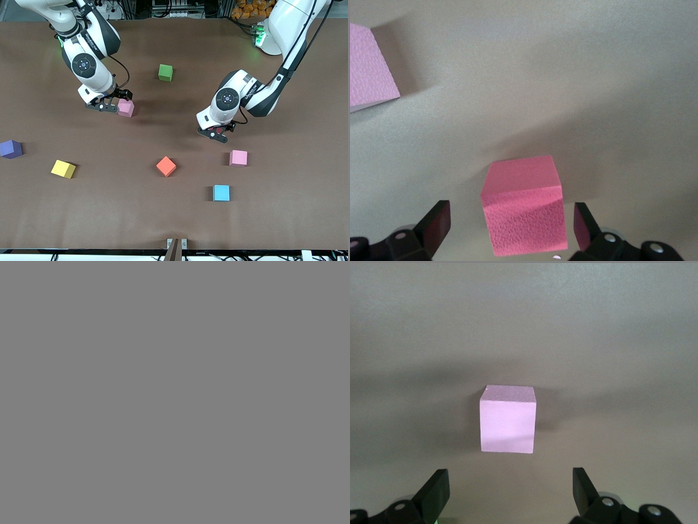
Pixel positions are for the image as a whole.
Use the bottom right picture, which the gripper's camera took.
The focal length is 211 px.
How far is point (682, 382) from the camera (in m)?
0.274
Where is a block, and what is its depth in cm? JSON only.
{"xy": [508, 418], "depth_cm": 21.3}
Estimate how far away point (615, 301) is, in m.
0.240
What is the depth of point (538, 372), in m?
0.264
